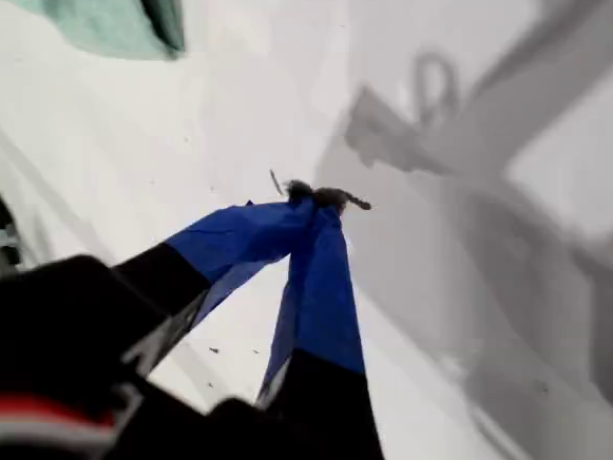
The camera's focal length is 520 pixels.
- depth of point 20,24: 38 centimetres.
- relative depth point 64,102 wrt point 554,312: 23 centimetres.
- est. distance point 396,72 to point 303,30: 4 centimetres.
